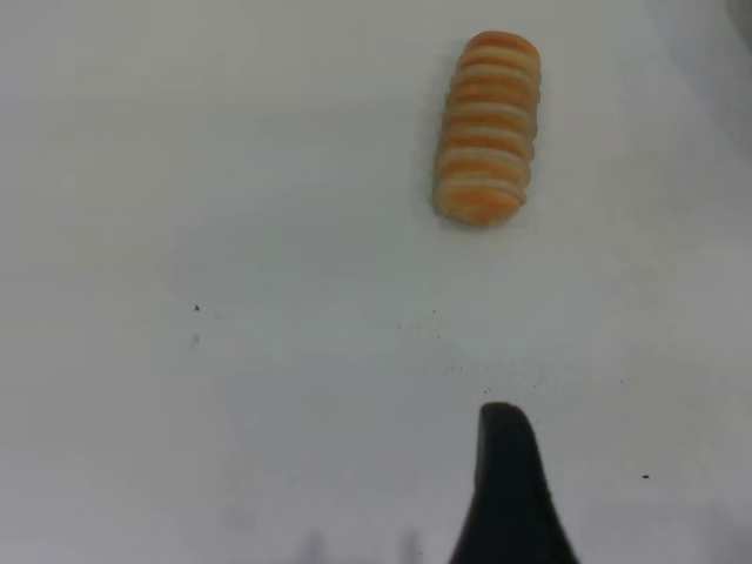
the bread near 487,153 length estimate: 5 inches
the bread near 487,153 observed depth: 19 inches
